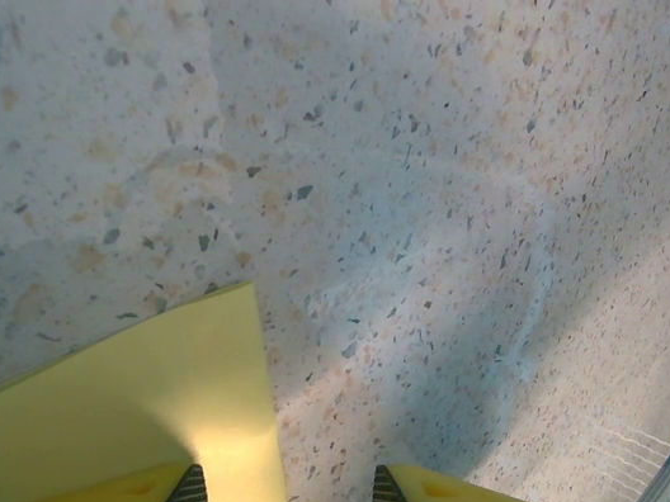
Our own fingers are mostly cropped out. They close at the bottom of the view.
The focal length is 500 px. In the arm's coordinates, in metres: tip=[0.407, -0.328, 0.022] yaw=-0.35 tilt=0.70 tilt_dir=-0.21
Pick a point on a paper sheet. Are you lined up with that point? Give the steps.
Paper sheet: pixel (173, 387)
Where the gripper would land, going straight down: (253, 457)
Gap right in the image ≈ -0.015 m
Gap up in the image ≈ 0.022 m
Image right, in the arm's axes = (cos(yaw), sin(yaw)) = (cos(-0.35), sin(-0.35)) = (0.939, -0.343)
Image up, in the arm's axes = (-sin(yaw), cos(yaw)) = (0.343, 0.939)
Move = gap right × image right + gap up × image up = -0.015 × (0.939, -0.343) + 0.022 × (0.343, 0.939) = (-0.007, 0.026) m
Goal = tip + move = (0.407, -0.328) + (-0.007, 0.026) = (0.400, -0.302) m
Distance to move = √((-0.007)² + 0.026²) = 0.027 m
Lined up (within 0.02 m)? 0.027 ≥ 0.02, so no
